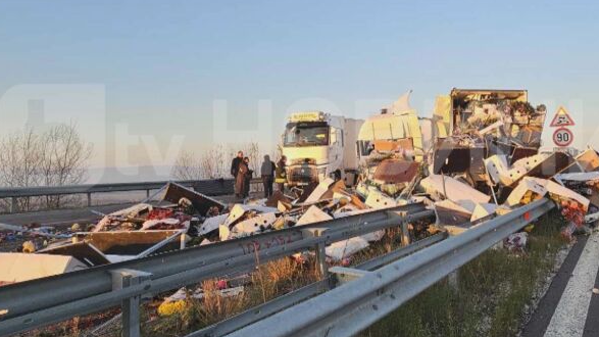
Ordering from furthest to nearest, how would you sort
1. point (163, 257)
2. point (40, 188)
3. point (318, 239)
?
point (40, 188) → point (318, 239) → point (163, 257)

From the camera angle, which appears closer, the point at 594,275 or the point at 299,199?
the point at 594,275

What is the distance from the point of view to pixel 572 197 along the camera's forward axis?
26.5 ft

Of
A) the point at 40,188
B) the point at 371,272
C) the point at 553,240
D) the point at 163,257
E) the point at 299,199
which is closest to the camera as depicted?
the point at 371,272

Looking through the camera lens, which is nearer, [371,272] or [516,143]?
[371,272]

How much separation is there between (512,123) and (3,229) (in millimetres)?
14213

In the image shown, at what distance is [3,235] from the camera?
998cm

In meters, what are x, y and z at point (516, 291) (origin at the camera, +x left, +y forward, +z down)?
(-1.93, 4.07, 1.09)

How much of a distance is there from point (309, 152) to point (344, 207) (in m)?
10.2

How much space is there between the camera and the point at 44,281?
2.92 metres

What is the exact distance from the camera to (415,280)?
3.17 metres

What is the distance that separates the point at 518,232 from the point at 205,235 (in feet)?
15.7

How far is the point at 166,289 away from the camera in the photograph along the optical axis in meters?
3.36

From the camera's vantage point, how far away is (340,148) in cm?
1989

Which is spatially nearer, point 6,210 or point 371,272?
point 371,272

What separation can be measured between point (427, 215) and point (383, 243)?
1003mm

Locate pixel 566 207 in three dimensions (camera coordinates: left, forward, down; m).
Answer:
(-4.85, 8.13, 0.73)

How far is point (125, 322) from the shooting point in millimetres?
3120

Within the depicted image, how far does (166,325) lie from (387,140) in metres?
13.4

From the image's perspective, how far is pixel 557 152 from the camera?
9.91 metres

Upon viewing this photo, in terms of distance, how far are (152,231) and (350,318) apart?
5.36 meters

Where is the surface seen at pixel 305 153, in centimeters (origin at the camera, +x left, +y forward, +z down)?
(-32, 1836, -57)

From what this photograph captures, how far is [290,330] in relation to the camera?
6.55ft
